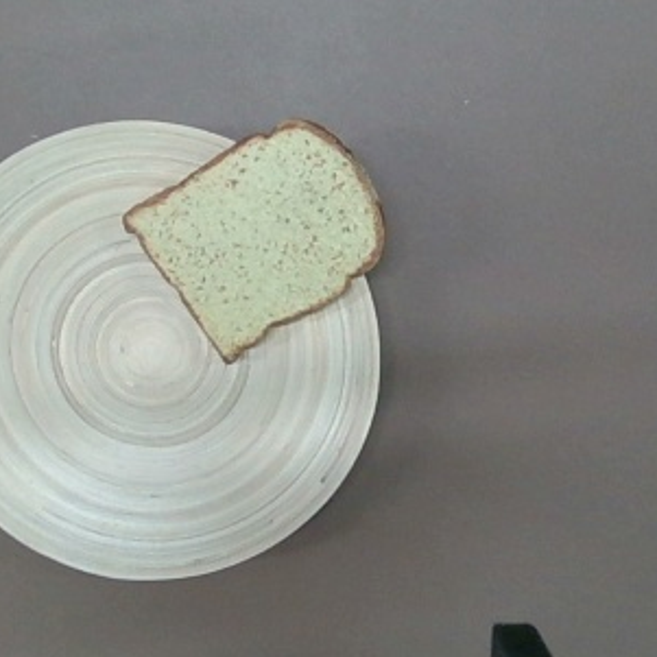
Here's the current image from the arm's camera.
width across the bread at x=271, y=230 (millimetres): 139
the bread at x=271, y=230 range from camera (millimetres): 507
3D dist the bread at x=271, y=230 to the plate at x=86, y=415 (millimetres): 187
